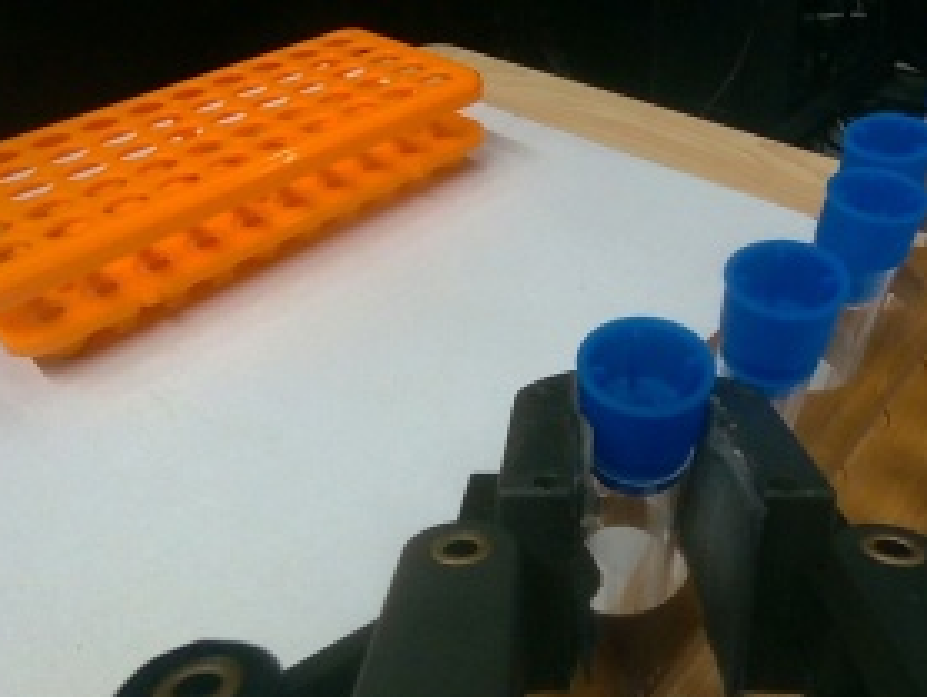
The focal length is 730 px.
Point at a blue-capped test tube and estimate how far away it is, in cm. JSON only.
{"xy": [645, 358], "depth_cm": 8.4}
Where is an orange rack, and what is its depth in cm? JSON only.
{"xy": [108, 211], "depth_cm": 28.8}
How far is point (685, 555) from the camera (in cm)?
9.2
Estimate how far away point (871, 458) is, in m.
0.214
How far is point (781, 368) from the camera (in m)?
0.085
